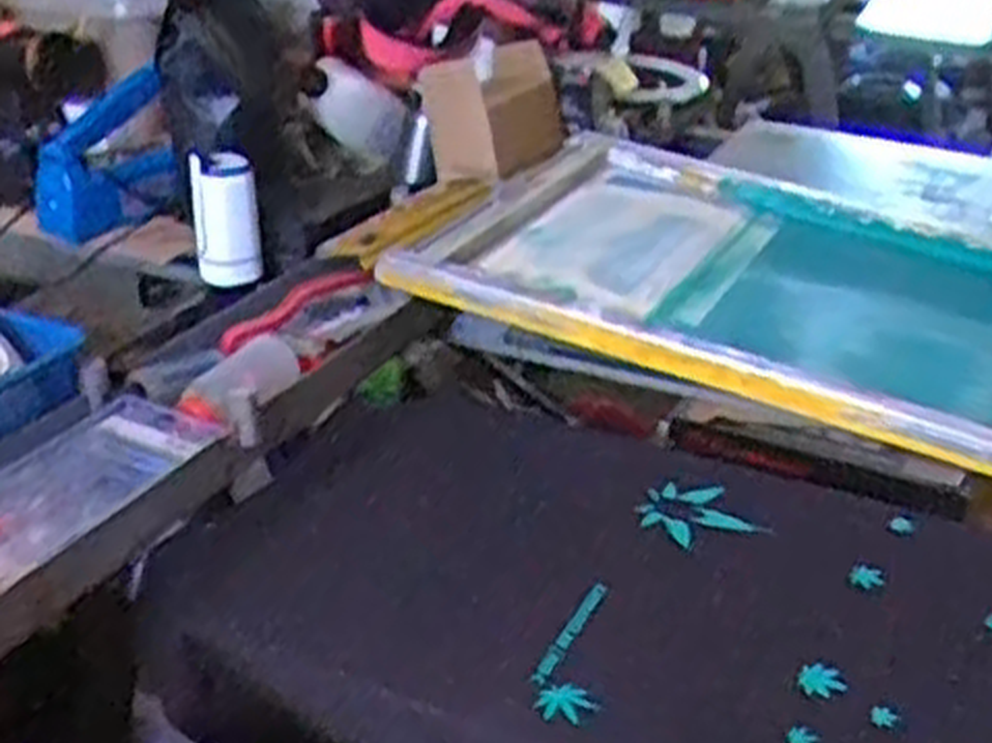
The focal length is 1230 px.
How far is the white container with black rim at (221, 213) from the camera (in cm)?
133.5
